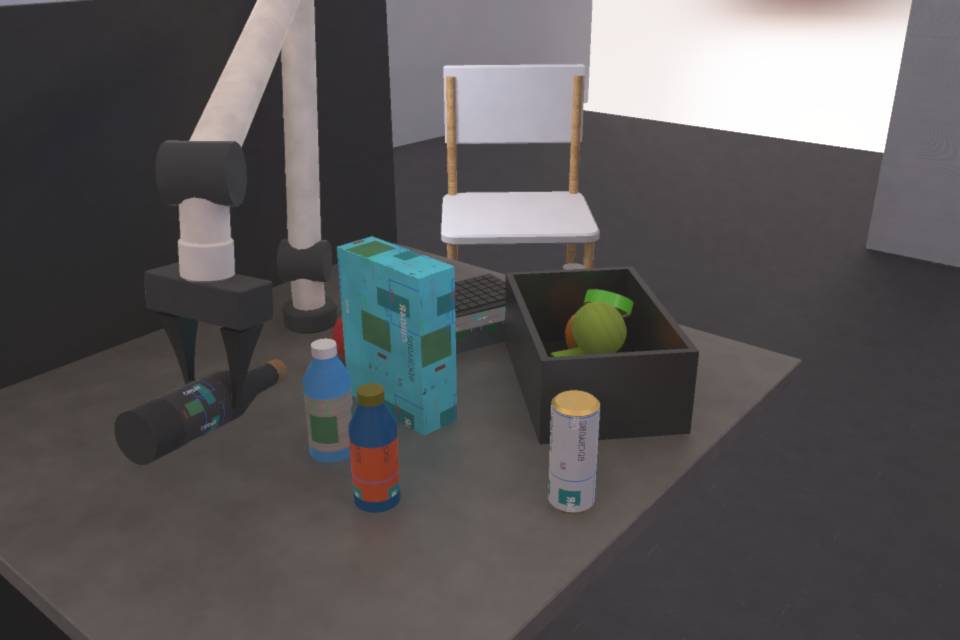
In this image, the surface at (x=469, y=334) is behind the bottle at (x=189, y=412) by roughly 41.9cm.
In this image, the surface at (x=957, y=92) is behind the surface at (x=254, y=76) by roughly 217.6cm.
In this image, the box at (x=400, y=329) is behind the can at (x=573, y=451) by roughly 15.6cm.
As far as I can tell, the surface at (x=271, y=20) is 114.6cm from the camera.
In camera coordinates, the surface at (x=609, y=364) has a depth of 108.9cm.
Along the camera's viewing axis, the surface at (x=668, y=383) is 111.1cm out.
As far as I can tell, the surface at (x=659, y=345) is 122.3cm from the camera.
